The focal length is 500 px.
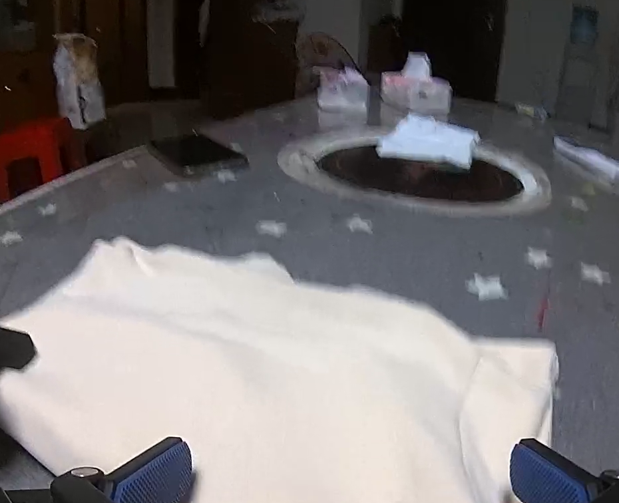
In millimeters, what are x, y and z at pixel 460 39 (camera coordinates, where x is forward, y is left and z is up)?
(4487, -1446, 2171)

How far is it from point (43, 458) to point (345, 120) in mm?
683

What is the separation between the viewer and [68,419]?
6.68 inches

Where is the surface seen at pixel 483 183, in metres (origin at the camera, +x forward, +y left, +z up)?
(0.517, -0.188, 0.079)

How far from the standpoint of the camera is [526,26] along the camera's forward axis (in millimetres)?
4159

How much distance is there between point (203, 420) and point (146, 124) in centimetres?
420.1

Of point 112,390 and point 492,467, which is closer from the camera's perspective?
point 492,467

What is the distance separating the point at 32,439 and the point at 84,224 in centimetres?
26.3

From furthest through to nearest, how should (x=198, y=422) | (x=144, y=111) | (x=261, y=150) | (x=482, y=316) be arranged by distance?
(x=144, y=111) > (x=261, y=150) > (x=482, y=316) > (x=198, y=422)

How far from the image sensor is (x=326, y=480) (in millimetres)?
148

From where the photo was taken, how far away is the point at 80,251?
0.350 metres

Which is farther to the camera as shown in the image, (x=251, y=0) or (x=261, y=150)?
(x=251, y=0)

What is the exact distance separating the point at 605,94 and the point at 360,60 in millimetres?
2339

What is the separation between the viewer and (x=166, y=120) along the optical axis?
13.309 feet

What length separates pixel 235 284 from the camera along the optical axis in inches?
10.32

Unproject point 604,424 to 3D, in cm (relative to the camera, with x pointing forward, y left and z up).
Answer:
(19.6, -14.1, -7.9)

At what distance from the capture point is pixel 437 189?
0.490 meters

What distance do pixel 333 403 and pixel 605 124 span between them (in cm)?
492.0

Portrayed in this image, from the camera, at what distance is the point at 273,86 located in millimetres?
4159

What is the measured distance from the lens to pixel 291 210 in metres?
0.416

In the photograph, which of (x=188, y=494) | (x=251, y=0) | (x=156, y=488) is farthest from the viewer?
(x=251, y=0)

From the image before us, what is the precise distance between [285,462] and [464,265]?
0.221 metres
